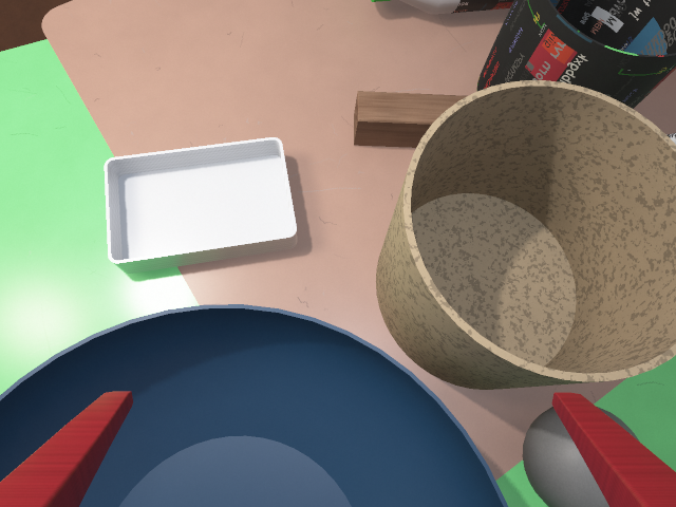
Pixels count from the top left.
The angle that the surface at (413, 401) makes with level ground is 69°.
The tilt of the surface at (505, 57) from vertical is 1°.
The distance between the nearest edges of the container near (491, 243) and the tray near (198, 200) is 5.1 centimetres.
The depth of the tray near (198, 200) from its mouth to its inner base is 1.9 centimetres.
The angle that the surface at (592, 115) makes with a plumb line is 2°.
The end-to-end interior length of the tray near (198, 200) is 10.3 centimetres.
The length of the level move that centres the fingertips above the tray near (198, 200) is 14.1 centimetres.
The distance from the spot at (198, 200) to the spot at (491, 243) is 18.6 centimetres.
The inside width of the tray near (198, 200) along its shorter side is 6.4 centimetres.
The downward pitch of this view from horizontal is 71°.
